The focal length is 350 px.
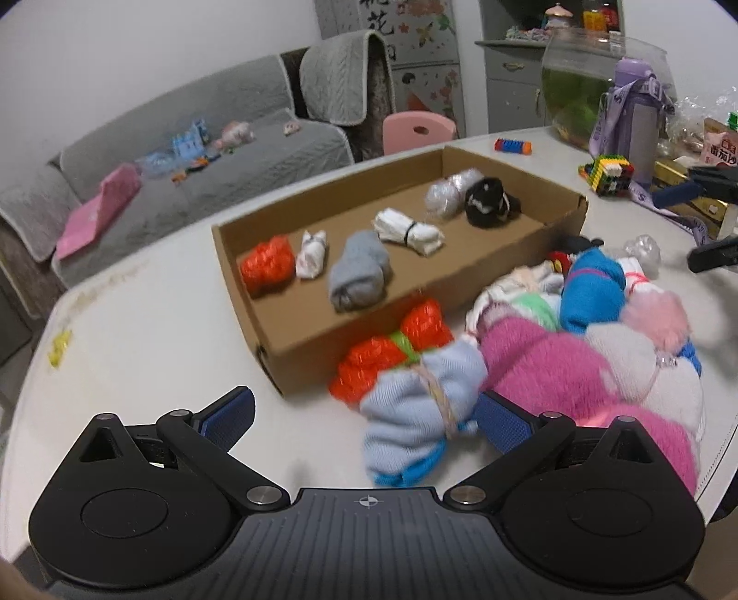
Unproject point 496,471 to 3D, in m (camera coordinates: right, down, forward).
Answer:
(0.029, 0.035, 0.068)

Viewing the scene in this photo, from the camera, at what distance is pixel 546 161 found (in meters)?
0.482

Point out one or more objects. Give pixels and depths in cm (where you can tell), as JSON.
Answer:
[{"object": "fish bowl", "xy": [581, 88], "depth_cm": 43.0}, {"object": "grey sofa", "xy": [217, 184], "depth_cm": 98.3}, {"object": "pink chair", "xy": [418, 132], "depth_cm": 86.6}, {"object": "toy brick block", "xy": [609, 173], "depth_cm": 33.8}, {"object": "blue-orange toy", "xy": [512, 147], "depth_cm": 51.5}, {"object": "purple bottle", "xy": [641, 106]}]

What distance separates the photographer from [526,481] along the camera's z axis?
6.2 centimetres

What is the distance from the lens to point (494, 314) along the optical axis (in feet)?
0.609

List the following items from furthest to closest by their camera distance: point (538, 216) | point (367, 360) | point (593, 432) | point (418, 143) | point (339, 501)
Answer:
point (418, 143), point (538, 216), point (367, 360), point (593, 432), point (339, 501)

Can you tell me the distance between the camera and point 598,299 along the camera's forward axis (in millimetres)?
194

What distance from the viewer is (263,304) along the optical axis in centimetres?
30.1

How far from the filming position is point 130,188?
96.9cm

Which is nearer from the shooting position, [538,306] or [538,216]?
[538,306]

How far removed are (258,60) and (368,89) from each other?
26.82 inches

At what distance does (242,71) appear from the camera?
3.949ft

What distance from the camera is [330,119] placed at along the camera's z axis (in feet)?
3.669

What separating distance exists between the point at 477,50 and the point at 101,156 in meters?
1.739

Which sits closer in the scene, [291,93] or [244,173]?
[244,173]

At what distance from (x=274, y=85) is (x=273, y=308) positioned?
1.487m

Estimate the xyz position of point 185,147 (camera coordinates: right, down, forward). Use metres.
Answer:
(-0.758, -0.700, 1.173)

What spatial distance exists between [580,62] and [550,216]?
0.384 m
